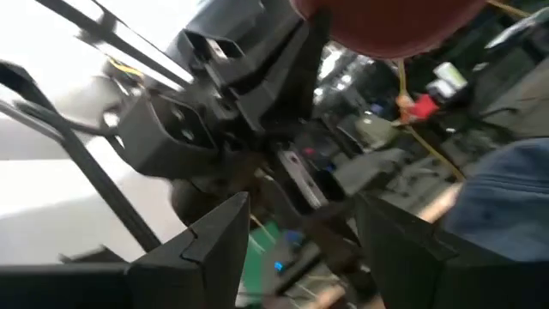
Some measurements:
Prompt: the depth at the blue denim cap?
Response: 25.2cm

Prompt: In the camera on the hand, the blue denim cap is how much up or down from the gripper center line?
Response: down: 8.5cm

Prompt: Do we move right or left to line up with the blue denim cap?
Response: right

